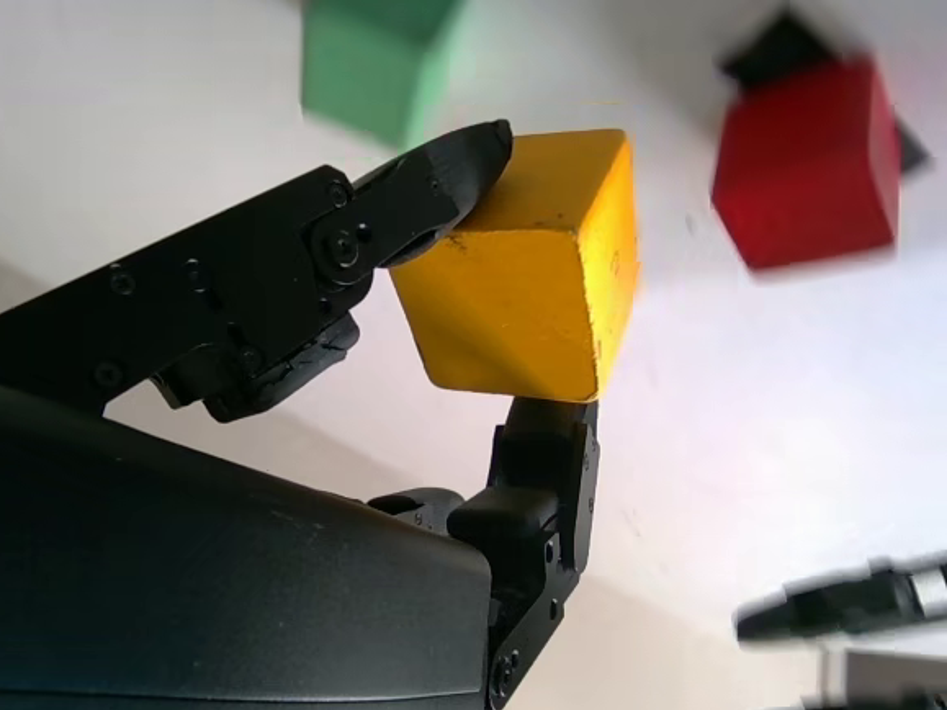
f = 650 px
Q: I'm wondering whether the red block seen at (812, 159) is less wide than 10 cm. (Y/N)
A: Y
Q: Could you estimate how far the red block seen at (812, 159) is from the camera?
A: 19.5 cm
Q: How far does the green block seen at (383, 66) sit from the red block seen at (812, 159)?
A: 14.1 cm
